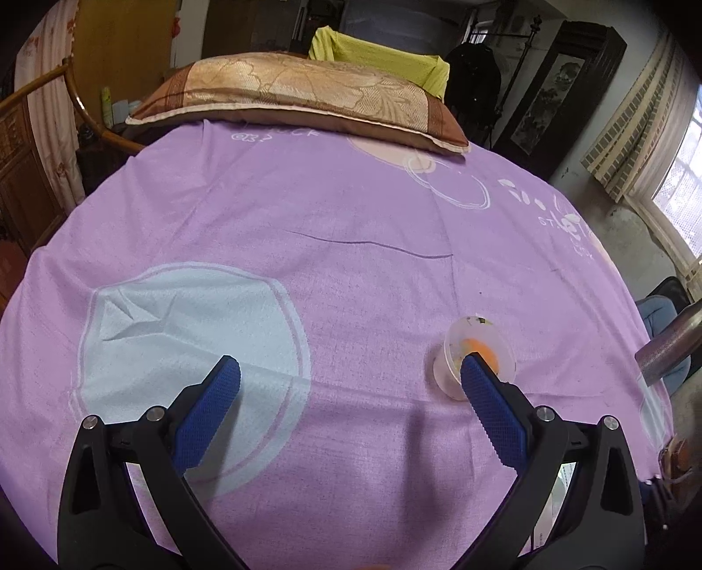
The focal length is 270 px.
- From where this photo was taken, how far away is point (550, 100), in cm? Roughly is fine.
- 112 cm
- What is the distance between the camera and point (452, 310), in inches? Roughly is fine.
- 8 in
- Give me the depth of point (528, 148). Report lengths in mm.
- 1389 mm
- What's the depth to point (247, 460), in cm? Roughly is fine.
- 11 cm
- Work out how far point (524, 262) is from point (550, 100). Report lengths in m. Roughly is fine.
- 1.83 m
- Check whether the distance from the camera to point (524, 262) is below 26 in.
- yes
